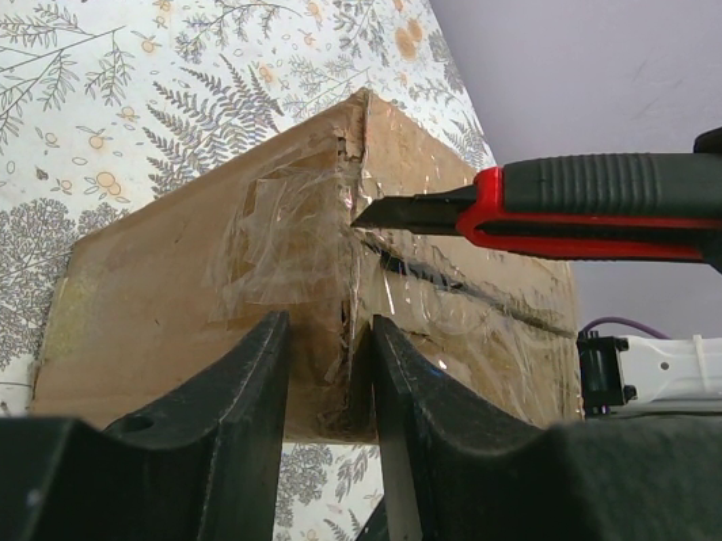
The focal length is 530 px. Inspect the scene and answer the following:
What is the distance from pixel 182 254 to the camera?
0.199 m

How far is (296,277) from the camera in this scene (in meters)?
0.150

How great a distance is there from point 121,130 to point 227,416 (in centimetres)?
31.0

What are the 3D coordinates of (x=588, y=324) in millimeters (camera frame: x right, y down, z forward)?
(362, 87, 866)

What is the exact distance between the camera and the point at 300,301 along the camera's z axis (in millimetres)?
145

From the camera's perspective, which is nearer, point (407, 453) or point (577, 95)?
point (407, 453)

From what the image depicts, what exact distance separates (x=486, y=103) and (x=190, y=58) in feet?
1.641

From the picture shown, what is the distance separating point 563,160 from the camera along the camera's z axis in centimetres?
12.4

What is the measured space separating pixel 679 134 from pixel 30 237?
0.715 metres

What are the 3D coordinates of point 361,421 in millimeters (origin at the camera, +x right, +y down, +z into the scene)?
(0, 38, 134)

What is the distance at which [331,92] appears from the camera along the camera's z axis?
504mm

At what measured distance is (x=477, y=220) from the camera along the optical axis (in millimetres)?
132

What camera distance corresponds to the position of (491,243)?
0.141 meters

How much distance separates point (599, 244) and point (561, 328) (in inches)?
4.61

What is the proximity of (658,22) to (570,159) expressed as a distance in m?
0.648

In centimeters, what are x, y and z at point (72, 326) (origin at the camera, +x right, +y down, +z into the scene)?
(-13.9, 2.7, 25.0)

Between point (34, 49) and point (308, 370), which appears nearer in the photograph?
point (308, 370)

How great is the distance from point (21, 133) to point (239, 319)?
217mm

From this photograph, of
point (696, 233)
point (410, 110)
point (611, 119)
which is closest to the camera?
point (696, 233)

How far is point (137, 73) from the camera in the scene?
13.74 inches

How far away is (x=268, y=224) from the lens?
0.547ft

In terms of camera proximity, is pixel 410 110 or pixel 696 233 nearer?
pixel 696 233

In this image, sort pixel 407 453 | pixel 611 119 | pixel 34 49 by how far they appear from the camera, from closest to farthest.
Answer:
pixel 407 453 < pixel 34 49 < pixel 611 119
